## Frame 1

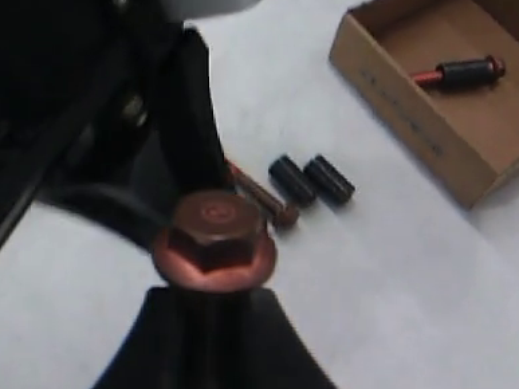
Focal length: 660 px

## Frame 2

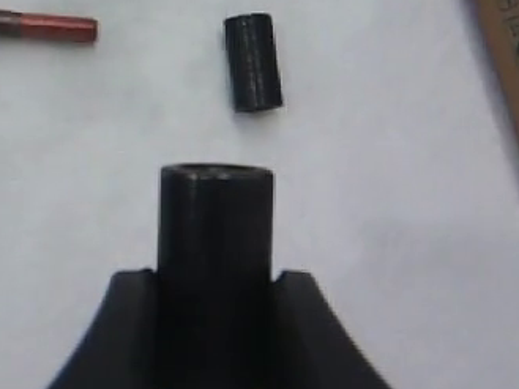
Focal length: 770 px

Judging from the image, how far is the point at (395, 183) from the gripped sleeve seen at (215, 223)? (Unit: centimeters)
About 18.4 cm

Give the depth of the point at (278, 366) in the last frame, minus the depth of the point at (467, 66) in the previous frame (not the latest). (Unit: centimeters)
-38.2 cm

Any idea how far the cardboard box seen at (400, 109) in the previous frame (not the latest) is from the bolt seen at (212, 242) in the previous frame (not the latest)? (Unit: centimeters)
About 38.4 cm

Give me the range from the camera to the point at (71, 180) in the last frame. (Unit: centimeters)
About 26.5 cm

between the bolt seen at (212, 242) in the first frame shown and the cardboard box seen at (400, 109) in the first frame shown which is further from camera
The cardboard box

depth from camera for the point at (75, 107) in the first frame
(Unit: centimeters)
About 15.8 cm

